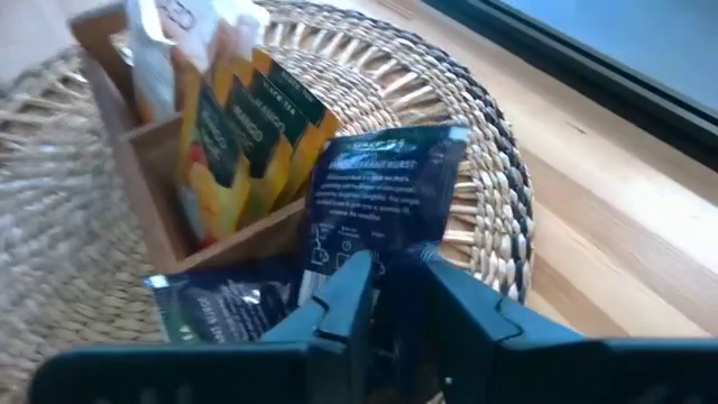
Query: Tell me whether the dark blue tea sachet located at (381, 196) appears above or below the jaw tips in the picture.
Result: above
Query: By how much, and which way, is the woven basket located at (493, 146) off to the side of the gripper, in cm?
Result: 6.6 centimeters right
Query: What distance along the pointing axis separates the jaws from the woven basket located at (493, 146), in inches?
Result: 4.8 inches
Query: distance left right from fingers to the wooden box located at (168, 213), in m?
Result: 0.097 meters left
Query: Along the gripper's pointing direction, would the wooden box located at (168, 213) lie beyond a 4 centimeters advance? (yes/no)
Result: yes
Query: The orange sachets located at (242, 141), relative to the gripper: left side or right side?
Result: left
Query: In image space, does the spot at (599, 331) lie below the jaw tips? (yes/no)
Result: yes
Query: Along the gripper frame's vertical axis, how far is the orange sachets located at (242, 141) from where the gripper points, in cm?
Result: 2.6 centimeters up
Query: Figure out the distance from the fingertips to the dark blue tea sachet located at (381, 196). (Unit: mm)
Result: 21 millimeters
